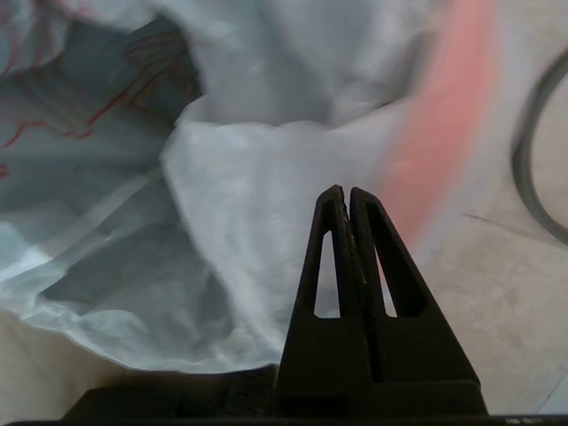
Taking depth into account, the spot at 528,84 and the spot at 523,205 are 13.0 cm apart.
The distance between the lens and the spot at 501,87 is 36.1 cm.
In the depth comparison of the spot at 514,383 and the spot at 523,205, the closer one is the spot at 523,205.
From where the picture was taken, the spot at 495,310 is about 45.2 cm away.
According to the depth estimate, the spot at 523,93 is 35.9 cm from the camera.
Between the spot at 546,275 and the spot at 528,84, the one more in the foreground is the spot at 528,84.
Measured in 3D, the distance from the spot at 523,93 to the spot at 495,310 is 26.2 cm.
